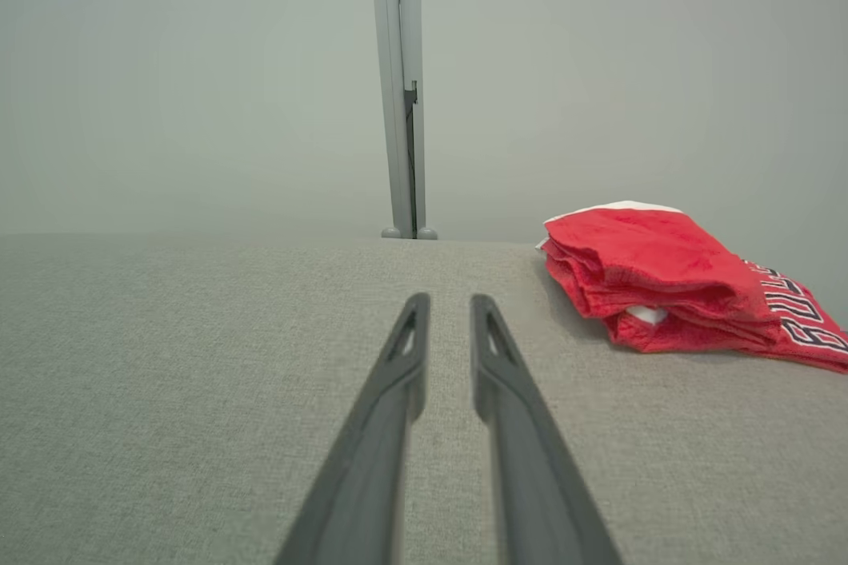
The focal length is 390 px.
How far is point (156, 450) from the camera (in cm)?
22.0
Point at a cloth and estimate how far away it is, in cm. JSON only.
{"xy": [650, 276], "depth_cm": 26.7}
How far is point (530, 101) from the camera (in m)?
0.636
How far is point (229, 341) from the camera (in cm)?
29.5
